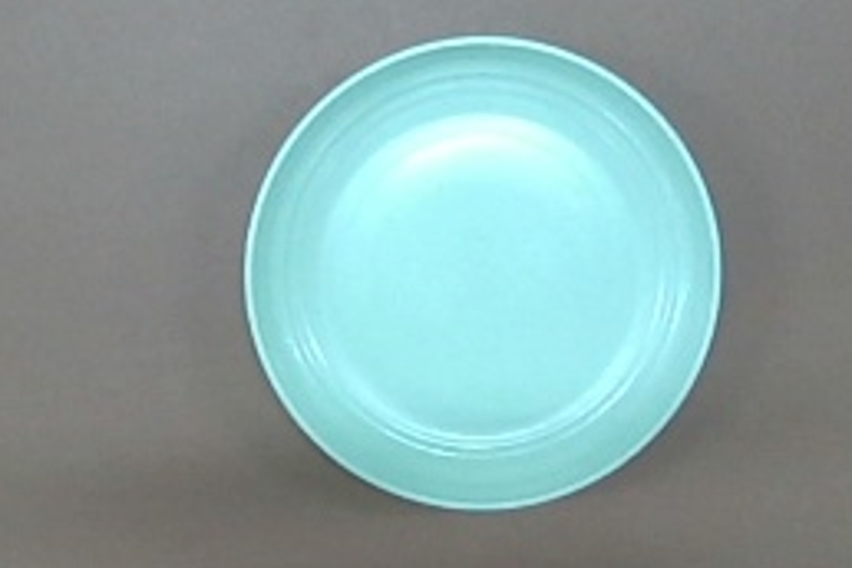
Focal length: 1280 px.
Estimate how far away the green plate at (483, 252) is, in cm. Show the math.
Physical size: about 19.6 cm
Edges: (246, 272), (718, 272)
Apparent size = 718 - 246 = 472 px
Depth = focal length * physical size / apparent size = 1280 * 19.6 / 472 = 53.2 cm
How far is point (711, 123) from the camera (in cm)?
54.7
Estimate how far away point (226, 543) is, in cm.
57.4
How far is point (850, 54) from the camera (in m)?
0.542
